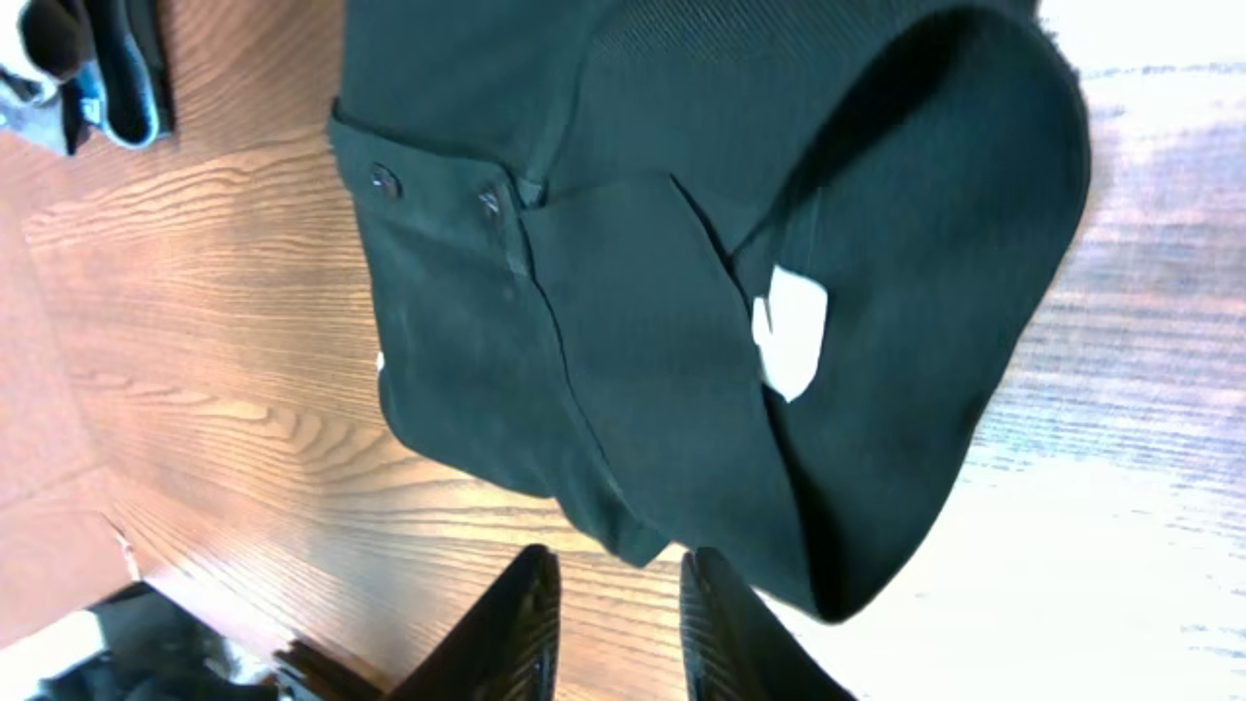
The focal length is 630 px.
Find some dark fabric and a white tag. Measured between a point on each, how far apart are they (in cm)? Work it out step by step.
Dark fabric: pixel (608, 152), depth ≈ 17.3 cm
White tag: pixel (789, 312), depth ≈ 16.1 cm
Difference across the image ≈ 6.4 cm
Depth difference = 17.3 - 16.1 = 1.2 cm
Distance = √(difference across the image² + depth difference²) = √(6.4² + 1.2²) = 6.5 cm
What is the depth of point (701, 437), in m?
0.182
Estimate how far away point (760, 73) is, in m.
0.143
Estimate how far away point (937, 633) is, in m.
0.194
